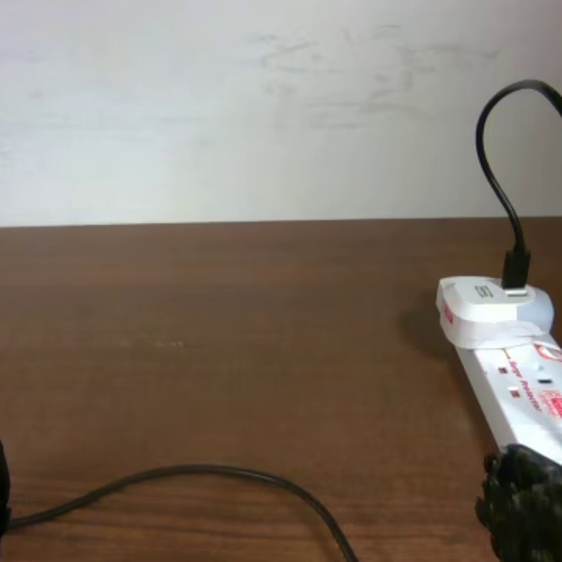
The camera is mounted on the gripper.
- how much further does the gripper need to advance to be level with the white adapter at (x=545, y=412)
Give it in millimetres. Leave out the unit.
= 167
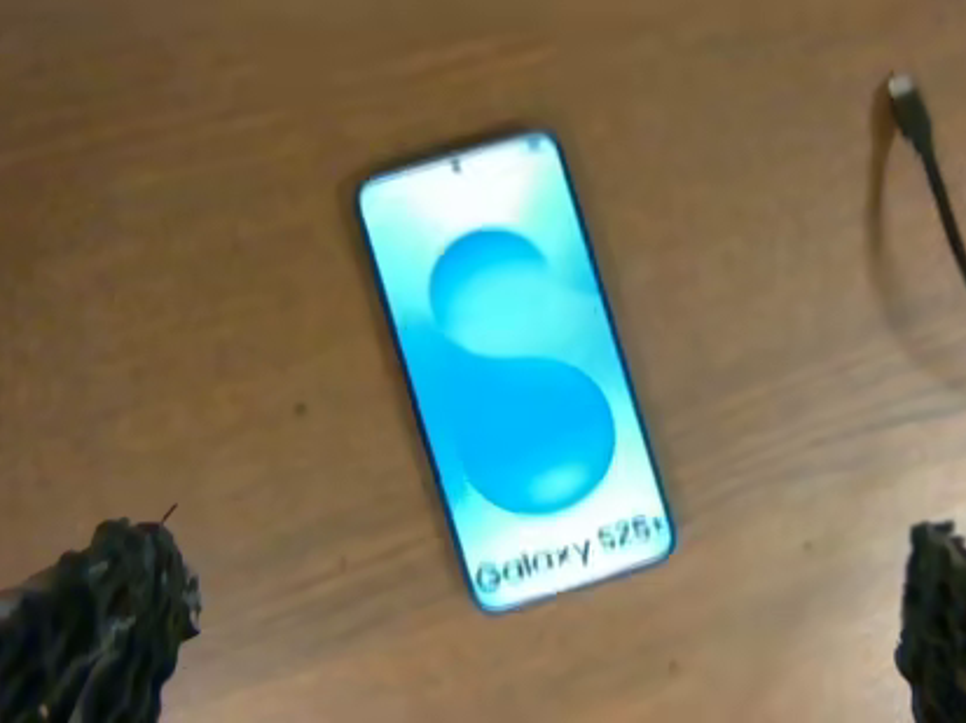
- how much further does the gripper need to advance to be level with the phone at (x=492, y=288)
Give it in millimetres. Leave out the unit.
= 171
